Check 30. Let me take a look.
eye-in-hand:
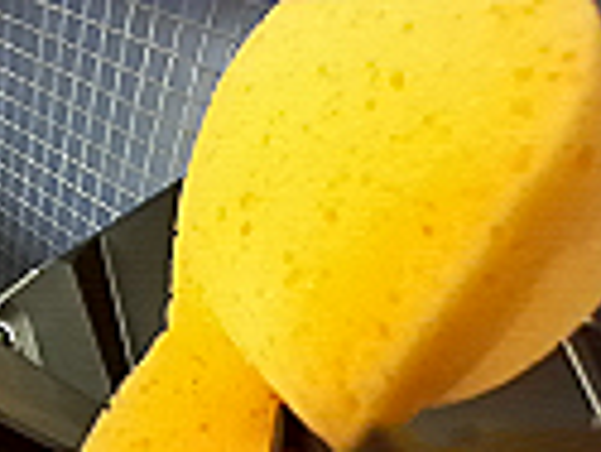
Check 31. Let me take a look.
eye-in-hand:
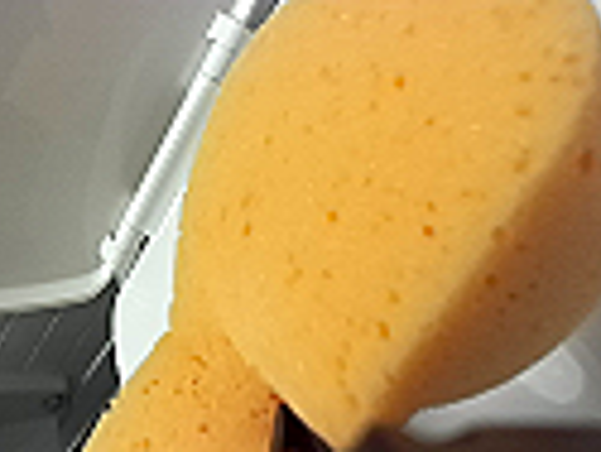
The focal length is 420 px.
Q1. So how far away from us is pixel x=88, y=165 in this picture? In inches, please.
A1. 11.6 inches

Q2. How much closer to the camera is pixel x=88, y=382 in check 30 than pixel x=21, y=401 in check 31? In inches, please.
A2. 12.5 inches

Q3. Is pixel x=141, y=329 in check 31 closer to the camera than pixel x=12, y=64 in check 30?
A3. yep

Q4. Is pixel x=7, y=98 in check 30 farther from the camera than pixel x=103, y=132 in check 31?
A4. yep

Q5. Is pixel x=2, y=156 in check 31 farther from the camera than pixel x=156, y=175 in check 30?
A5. nope

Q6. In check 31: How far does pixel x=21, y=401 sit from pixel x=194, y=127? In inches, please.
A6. 31.9 inches

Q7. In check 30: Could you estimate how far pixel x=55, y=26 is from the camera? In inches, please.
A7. 30.1 inches

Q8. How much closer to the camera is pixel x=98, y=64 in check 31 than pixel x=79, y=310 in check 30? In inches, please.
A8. 7.6 inches

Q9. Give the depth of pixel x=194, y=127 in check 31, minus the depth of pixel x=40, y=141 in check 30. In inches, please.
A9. -21.3 inches

